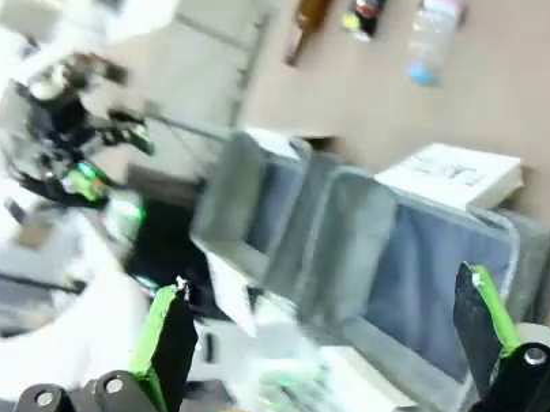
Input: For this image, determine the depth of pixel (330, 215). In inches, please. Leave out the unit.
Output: 25.5
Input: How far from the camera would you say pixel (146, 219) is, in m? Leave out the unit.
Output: 2.288
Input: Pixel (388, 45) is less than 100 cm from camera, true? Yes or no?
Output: yes
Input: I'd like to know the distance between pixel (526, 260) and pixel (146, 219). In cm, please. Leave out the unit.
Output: 207.2
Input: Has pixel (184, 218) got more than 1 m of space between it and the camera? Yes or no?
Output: yes
